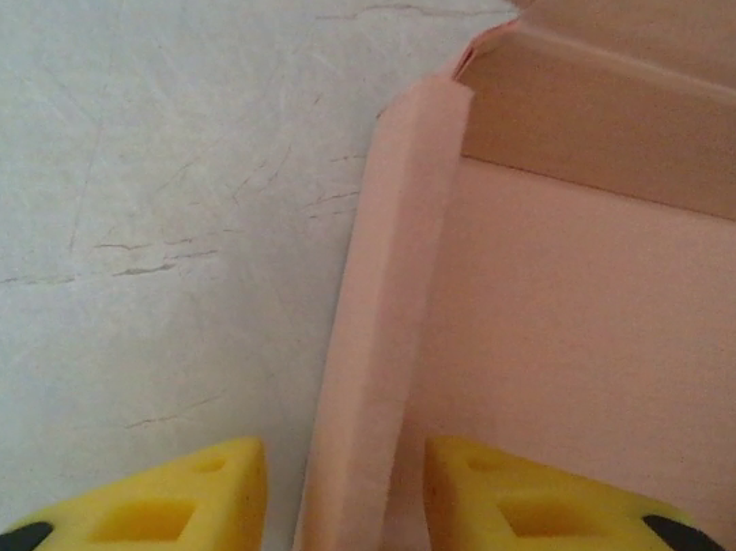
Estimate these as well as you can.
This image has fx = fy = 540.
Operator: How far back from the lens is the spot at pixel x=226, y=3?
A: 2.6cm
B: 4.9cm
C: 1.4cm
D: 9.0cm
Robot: D
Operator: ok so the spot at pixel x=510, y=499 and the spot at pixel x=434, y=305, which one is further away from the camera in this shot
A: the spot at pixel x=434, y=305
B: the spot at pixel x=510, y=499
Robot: A
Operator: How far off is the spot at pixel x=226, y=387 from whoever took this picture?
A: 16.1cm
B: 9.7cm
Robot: B
